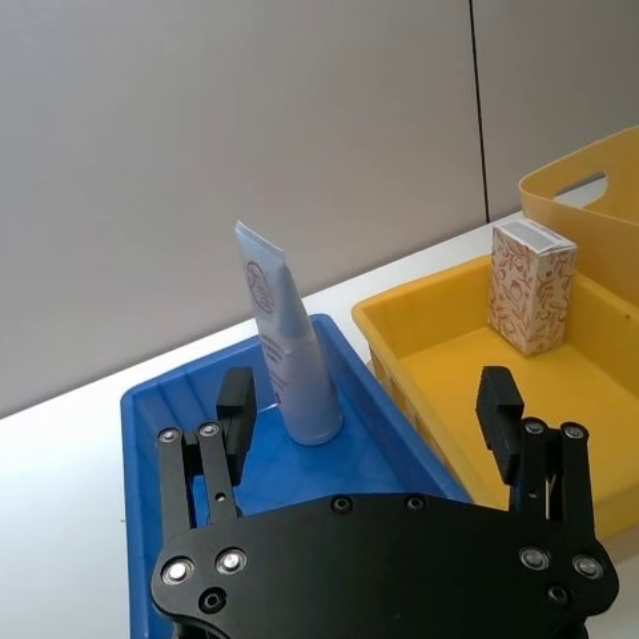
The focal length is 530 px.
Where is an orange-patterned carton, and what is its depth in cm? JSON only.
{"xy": [533, 258], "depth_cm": 37.0}
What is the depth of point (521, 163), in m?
0.625
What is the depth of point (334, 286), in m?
0.571
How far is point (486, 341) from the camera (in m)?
0.445
